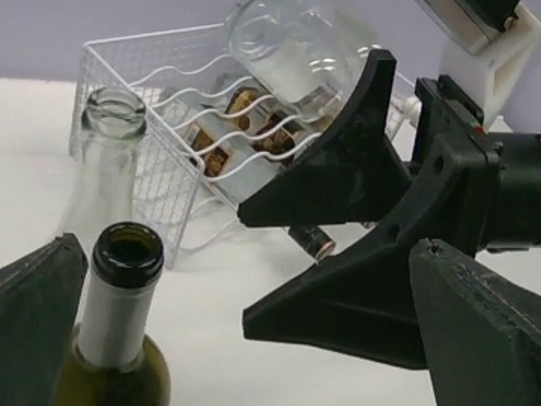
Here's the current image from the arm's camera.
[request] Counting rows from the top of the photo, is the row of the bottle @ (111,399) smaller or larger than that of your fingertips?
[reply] Larger
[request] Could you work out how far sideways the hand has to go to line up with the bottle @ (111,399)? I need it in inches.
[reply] Left: 2.8 inches
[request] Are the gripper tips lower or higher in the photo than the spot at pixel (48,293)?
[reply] Higher
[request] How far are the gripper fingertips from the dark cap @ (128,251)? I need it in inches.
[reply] 4.2 inches
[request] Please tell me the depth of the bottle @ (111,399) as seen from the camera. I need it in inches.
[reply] 11.0 inches
